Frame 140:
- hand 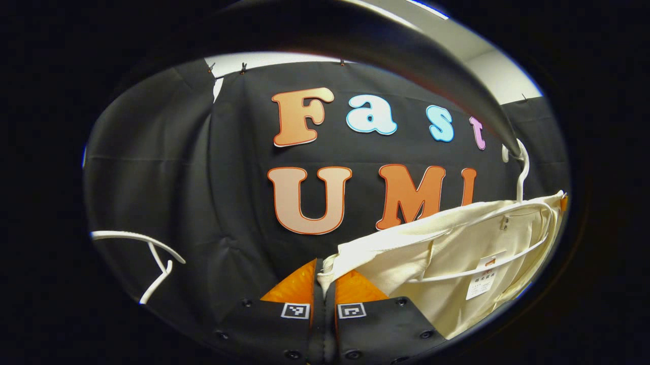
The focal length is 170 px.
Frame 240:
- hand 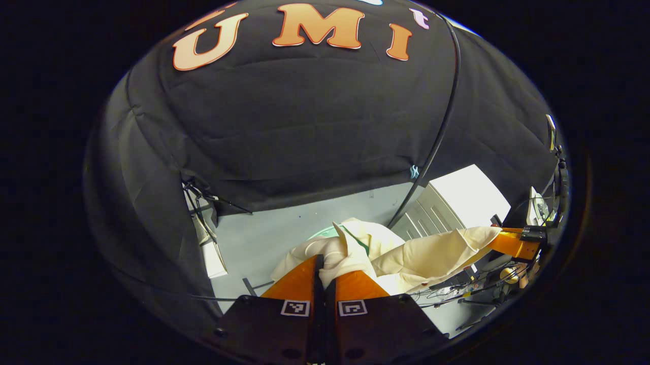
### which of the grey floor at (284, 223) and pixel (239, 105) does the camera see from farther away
The grey floor at (284, 223) lies farther out.

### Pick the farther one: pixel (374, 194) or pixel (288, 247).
Farther: pixel (374, 194)

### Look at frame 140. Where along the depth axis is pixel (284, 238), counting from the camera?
Around 61.0 centimetres.

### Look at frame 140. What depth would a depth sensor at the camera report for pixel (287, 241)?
The camera is 61.2 centimetres from pixel (287, 241).

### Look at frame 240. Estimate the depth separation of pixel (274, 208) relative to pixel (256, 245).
I'd say 20.0 centimetres.

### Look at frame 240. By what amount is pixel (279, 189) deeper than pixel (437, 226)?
Around 45.8 centimetres, I think.

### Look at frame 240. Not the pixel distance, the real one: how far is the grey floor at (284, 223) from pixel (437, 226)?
The distance is about 81.4 centimetres.

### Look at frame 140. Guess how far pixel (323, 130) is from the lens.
61.7 centimetres, roughly.

